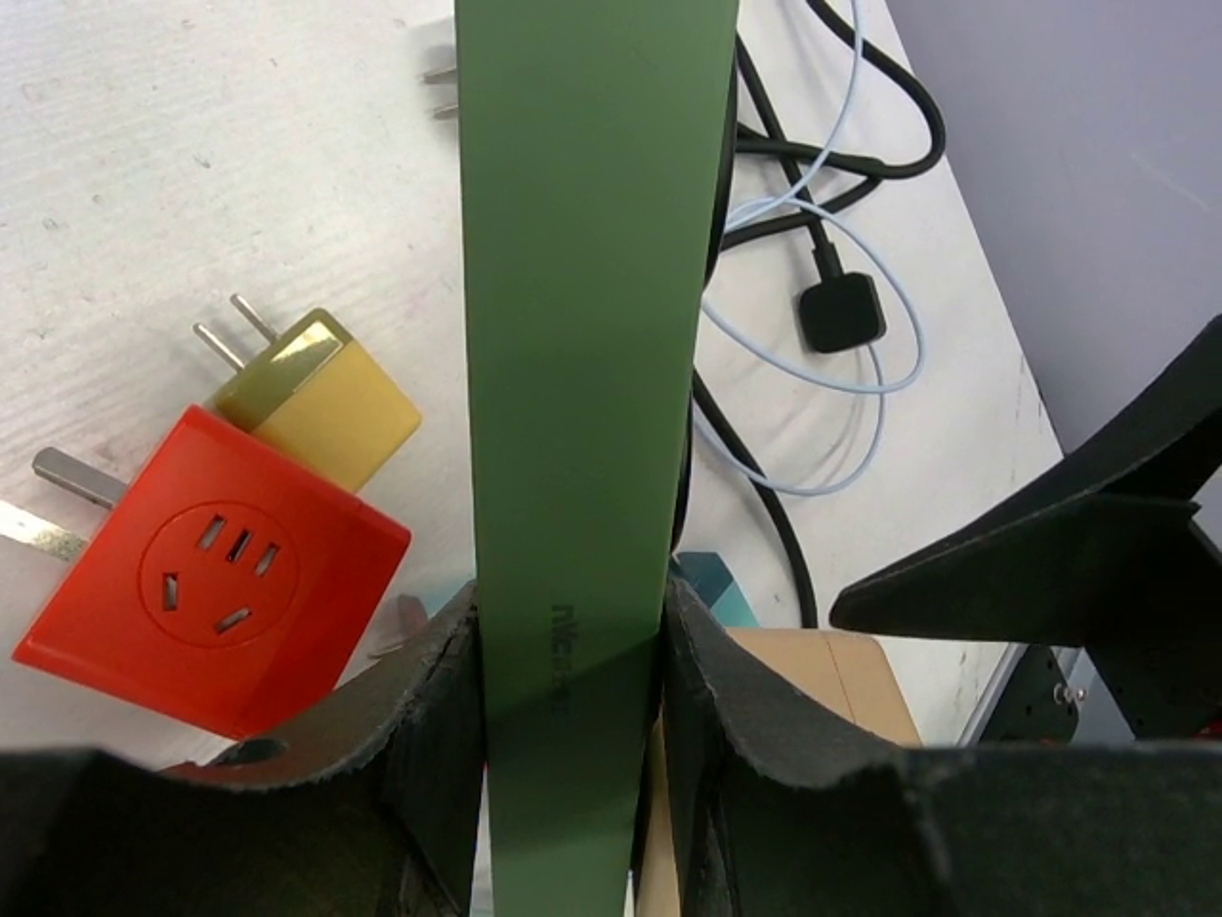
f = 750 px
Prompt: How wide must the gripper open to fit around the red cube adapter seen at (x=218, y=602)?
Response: 5.7 centimeters

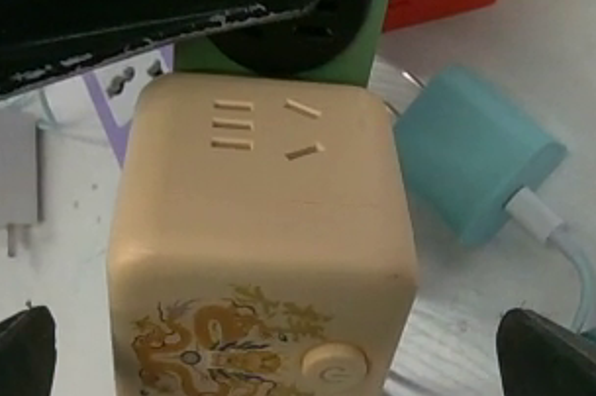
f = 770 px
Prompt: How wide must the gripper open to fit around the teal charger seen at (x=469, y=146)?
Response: 4.3 centimeters

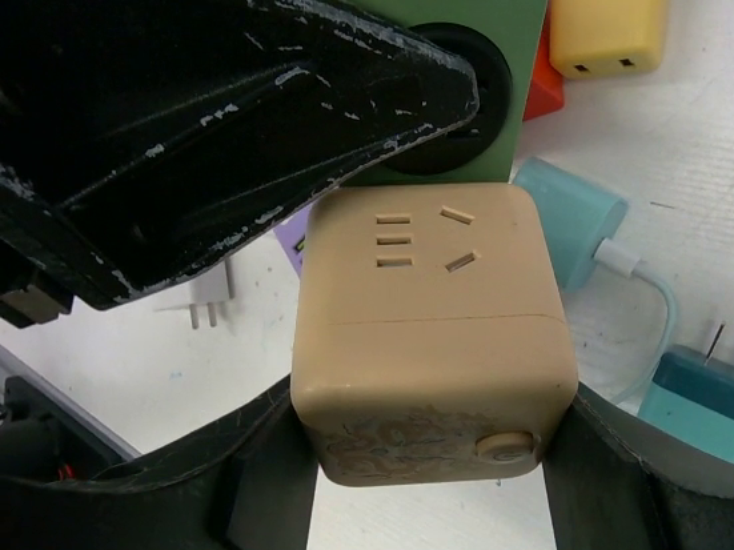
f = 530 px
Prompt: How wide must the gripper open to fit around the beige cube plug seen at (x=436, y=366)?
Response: 5.4 centimeters

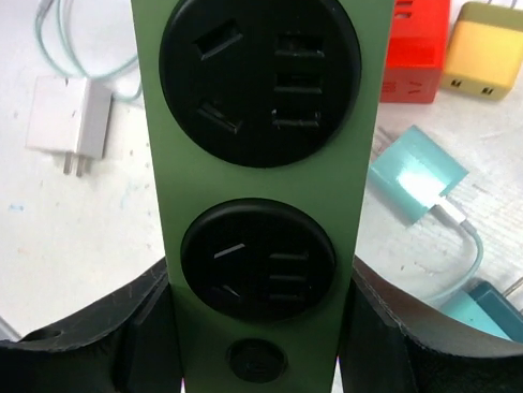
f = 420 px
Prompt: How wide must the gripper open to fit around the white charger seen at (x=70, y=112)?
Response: 5.6 centimeters

